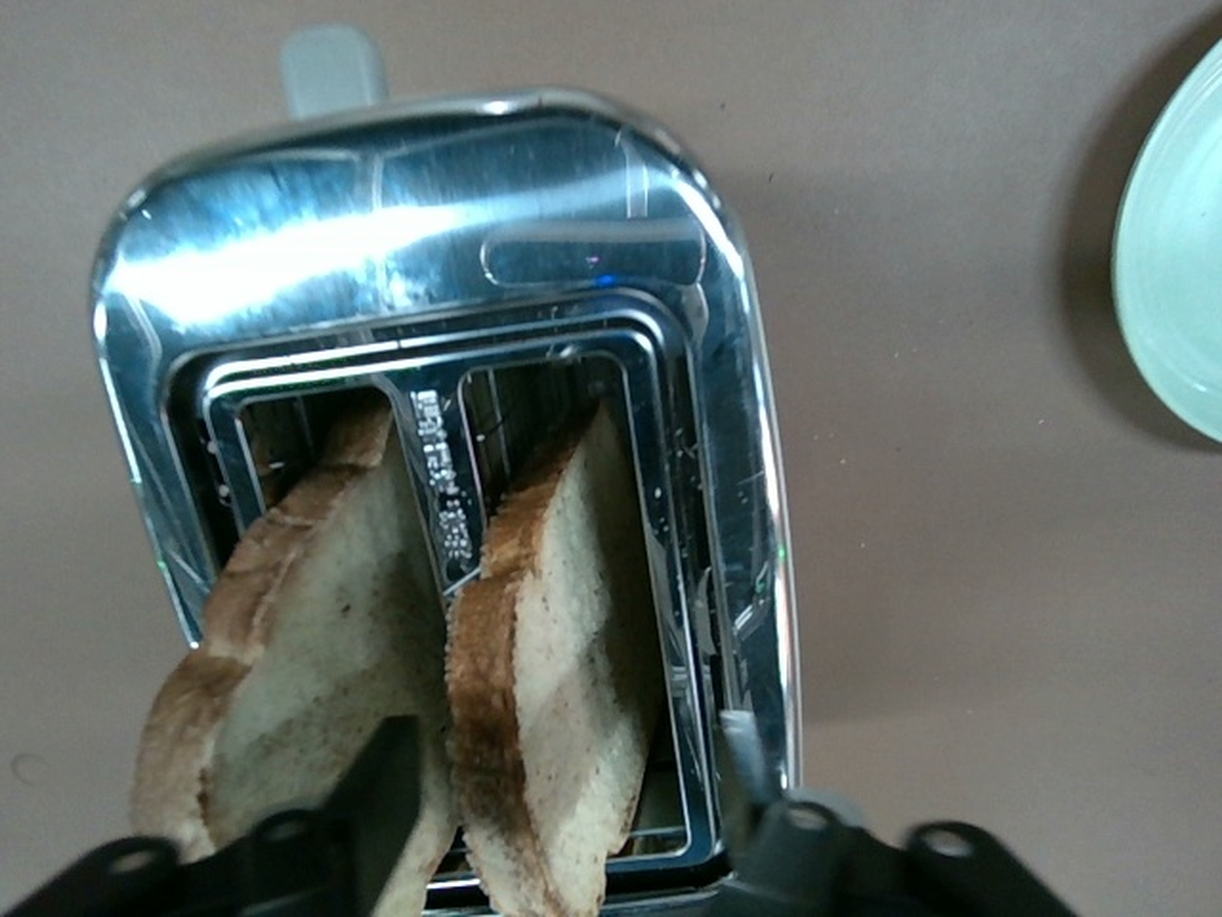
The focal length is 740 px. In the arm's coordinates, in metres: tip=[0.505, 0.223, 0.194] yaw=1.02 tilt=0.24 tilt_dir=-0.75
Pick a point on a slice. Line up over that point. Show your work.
Slice: at (554, 669)
Going straight down, the gripper lands at: (570, 746)
Gap right in the picture ~ -0.002 m
Gap up in the picture ~ 0.021 m
Picture right, in the arm's axes = (cos(yaw), sin(yaw)) = (cos(1.02), sin(1.02)) = (0.523, 0.852)
Picture up, in the arm's axes = (-sin(yaw), cos(yaw)) = (-0.852, 0.523)
Move = gap right * picture right + gap up * picture up = -0.002 * (0.523, 0.852) + 0.021 * (-0.852, 0.523) = (-0.019, 0.009) m
Target = tip + move = (0.505, 0.223) + (-0.019, 0.009) = (0.486, 0.232) m
Distance to move = sqrt((-0.019)**2 + 0.009**2) = 0.021 m
Lined up already (within 0.02 m)? 0.021 >= 0.02, so no
